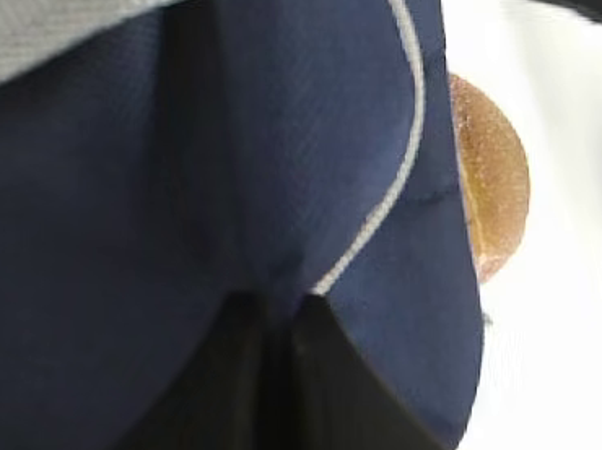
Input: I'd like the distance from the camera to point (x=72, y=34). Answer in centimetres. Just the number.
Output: 10.3
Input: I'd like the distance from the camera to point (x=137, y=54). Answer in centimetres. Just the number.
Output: 11.0
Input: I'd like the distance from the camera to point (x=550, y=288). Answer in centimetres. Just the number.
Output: 53.3
